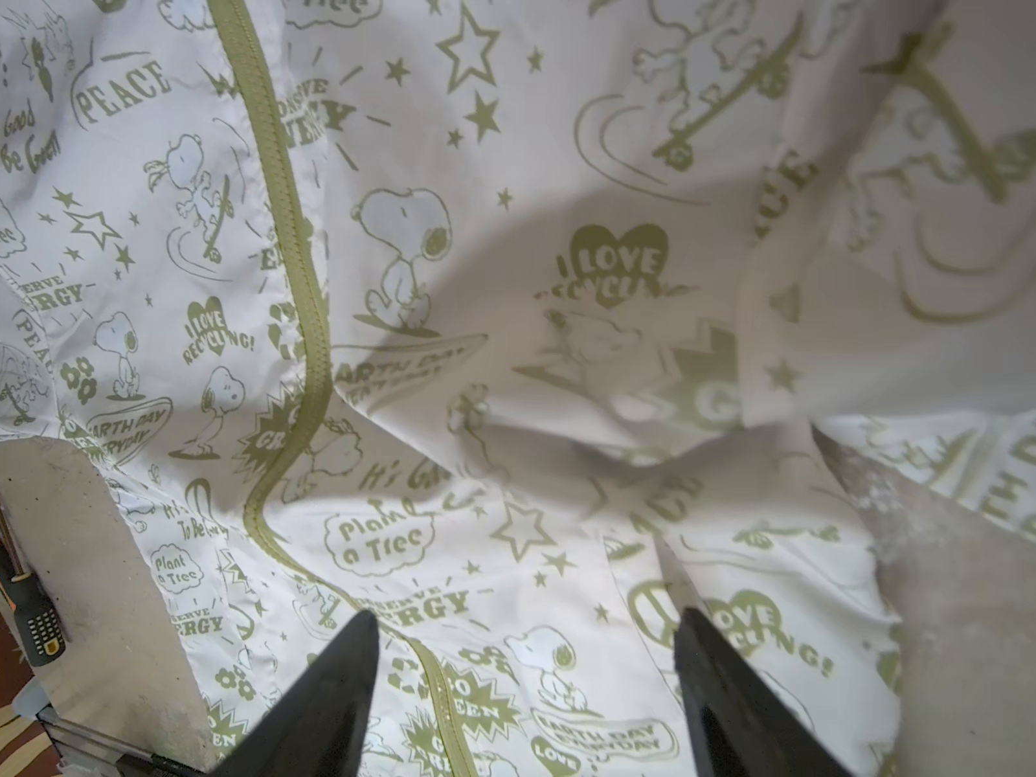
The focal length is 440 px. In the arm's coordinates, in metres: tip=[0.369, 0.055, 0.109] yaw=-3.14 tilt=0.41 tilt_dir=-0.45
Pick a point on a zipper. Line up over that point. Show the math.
Zipper: at (308, 316)
Where the gripper would land: (610, 452)
Gap right in the picture ~ -0.157 m
Gap up in the picture ~ 0.044 m
Picture right, in the arm's axes = (cos(yaw), sin(yaw)) = (cos(-3.14), sin(-3.14)) = (-1.000, -0.002)
Picture up, in the arm's axes = (-sin(yaw), cos(yaw)) = (0.002, -1.000)
Move = gap right * picture right + gap up * picture up = -0.157 * (-1.000, -0.002) + 0.044 * (0.002, -1.000) = (0.157, -0.044) m
Goal = tip + move = (0.369, 0.055) + (0.157, -0.044) = (0.526, 0.011) m
Length of the move = sqrt(0.157**2 + (-0.044)**2) = 0.163 m
Lined up already (within 0.02 m)? 0.163 >= 0.02, so no
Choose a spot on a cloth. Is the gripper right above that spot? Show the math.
Cloth: at (438, 287)
Where the gripper would land: (610, 452)
Gap right in the picture ~ -0.070 m
Gap up in the picture ~ 0.062 m
Picture right, in the arm's axes = (cos(yaw), sin(yaw)) = (cos(-3.14), sin(-3.14)) = (-1.000, -0.002)
Picture up, in the arm's axes = (-sin(yaw), cos(yaw)) = (0.002, -1.000)
Move = gap right * picture right + gap up * picture up = -0.070 * (-1.000, -0.002) + 0.062 * (0.002, -1.000) = (0.070, -0.062) m
Goal = tip + move = (0.369, 0.055) + (0.070, -0.062) = (0.439, -0.007) m
Length of the move = sqrt(0.070**2 + (-0.062)**2) = 0.094 m
Lined up (within 0.02 m)? 0.094 >= 0.02, so no
